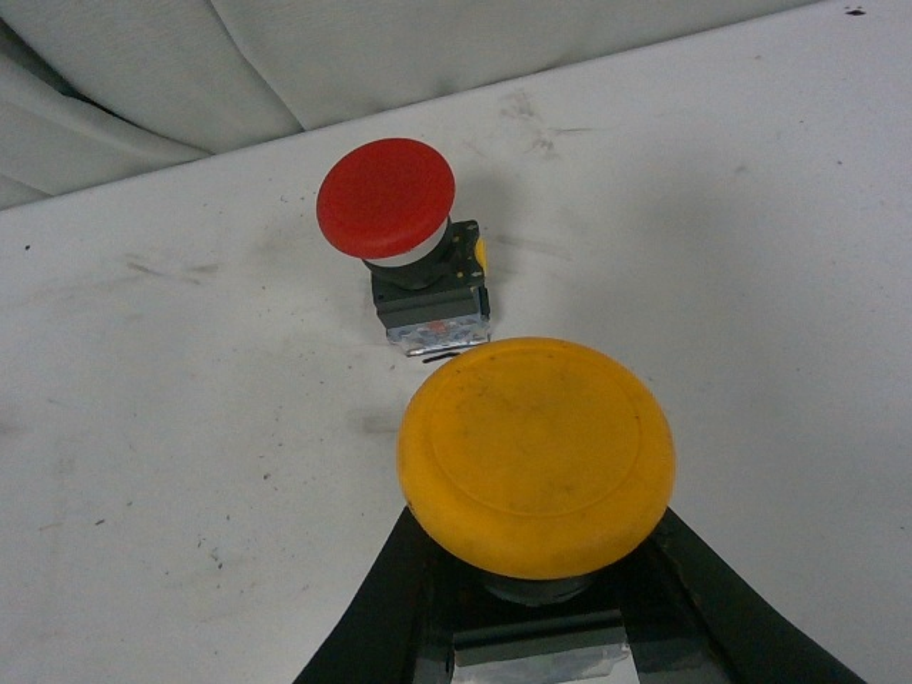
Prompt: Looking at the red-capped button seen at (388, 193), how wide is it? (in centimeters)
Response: Approximately 3.7 cm.

